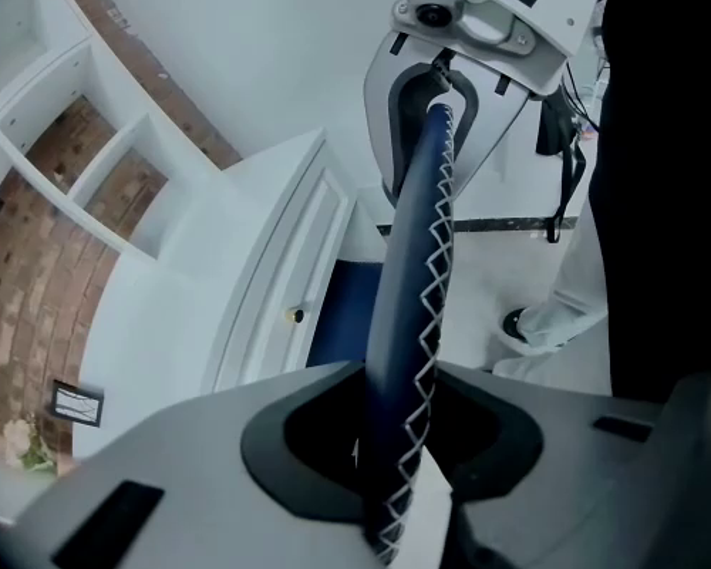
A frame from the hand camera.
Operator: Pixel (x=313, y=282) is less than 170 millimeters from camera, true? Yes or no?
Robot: no
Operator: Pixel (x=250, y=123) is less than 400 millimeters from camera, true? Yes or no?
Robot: no
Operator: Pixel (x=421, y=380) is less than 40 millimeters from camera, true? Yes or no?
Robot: no
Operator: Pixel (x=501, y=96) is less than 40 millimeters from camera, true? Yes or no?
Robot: no
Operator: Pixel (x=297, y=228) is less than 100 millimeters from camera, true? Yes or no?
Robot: no
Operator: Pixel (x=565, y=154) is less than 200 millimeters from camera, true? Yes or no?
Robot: no
